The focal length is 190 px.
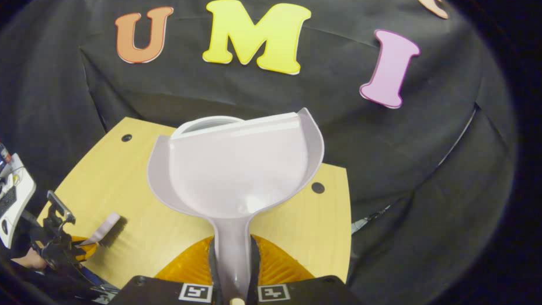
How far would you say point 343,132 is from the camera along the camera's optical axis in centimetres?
68.5

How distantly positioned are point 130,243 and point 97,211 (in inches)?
7.53

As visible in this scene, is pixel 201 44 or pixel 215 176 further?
pixel 201 44

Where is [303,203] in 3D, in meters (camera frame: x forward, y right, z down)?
(0.614, 0.118, 0.197)

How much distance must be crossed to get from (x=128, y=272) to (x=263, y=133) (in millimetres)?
556

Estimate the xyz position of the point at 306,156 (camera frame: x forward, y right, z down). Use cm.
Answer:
(20.6, 4.0, 0.5)

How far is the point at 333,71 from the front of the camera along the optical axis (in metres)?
0.55

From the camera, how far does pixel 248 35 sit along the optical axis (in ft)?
1.66

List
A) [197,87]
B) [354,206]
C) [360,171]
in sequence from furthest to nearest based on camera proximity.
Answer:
[354,206]
[360,171]
[197,87]

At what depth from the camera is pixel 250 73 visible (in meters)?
0.60

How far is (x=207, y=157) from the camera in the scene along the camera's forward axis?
21.1cm

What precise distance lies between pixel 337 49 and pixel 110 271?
104.2 cm

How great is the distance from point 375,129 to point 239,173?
0.64 metres

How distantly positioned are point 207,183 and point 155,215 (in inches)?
16.70

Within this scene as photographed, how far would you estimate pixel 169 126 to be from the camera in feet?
2.68

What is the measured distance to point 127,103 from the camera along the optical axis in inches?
28.82

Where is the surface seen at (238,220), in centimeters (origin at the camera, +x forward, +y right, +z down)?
(14.7, -2.6, 6.6)

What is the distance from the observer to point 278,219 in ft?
1.81

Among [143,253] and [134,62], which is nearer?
[143,253]

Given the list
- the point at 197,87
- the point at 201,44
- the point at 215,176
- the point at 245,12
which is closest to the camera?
the point at 215,176

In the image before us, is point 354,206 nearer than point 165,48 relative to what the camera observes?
No

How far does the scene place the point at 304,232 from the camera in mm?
533

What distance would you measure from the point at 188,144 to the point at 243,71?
1.612 feet
